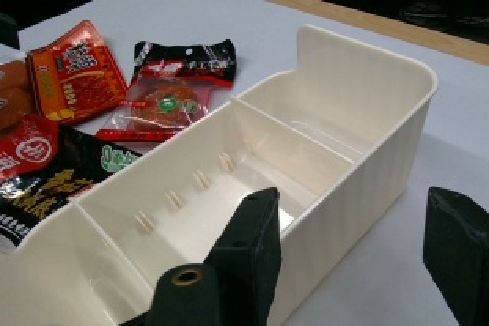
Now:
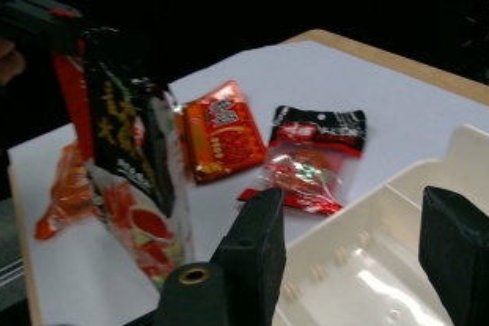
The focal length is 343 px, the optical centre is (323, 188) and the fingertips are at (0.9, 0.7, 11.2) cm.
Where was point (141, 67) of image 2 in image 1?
out of view
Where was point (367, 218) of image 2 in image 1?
[223, 139]
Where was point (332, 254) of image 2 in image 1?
[190, 179]
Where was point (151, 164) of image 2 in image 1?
out of view
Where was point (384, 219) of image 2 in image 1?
[245, 139]
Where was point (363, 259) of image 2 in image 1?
[227, 181]
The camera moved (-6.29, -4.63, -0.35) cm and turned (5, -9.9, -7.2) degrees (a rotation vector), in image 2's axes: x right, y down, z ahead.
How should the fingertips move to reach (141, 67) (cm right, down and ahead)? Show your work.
In image 1: out of view, so can't triangulate
Estimated depth ~ 18.9 cm
Right of the camera = (x - centre x) * depth / focal length = (141 - 323) * 18.9 / 343 = -10.0 cm
Down from the camera = (y - centre y) * depth / focal length = (67 - 188) * 18.9 / 343 = -6.7 cm
From the fingertips = (right, down, depth) - fingertips = (-10.0, -6.7, 18.9) - (0.9, 0.7, 11.2) = (-10.9, -7.4, 7.7) cm
Between the fingers? no
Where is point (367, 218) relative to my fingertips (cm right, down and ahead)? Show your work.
In image 1: (223, 139)
Lens distortion: small
Corrected for the turn = (223, 139) rotated by (-5, 9.9, 7.2) degrees = (290, 162)
Disparity in x = 290 - 367 = -77 px
Pixels from centre = 290 - 323 = -33 px
Depth = (focal length * move right - pixels from centre * move ahead) / disparity = (343 * (-6.29) - (-33) * (-0.35)) / (-77) = (-2157.47 - 11.55) / (-77) = -2169.02 / (-77) = 28.2 cm
Right of the camera = (x - centre x) * depth / focal length = (367 - 323) * 28.2 / 343 = 3.6 cm
Down from the camera = (y - centre y) * depth / focal length = (218 - 188) * 28.2 / 343 = 2.5 cm
From the fingertips = (right, down, depth) - fingertips = (3.6, 2.5, 28.2) - (0.9, 0.7, 11.2) = (2.7, 1.8, 17.0) cm
Between the fingers? no
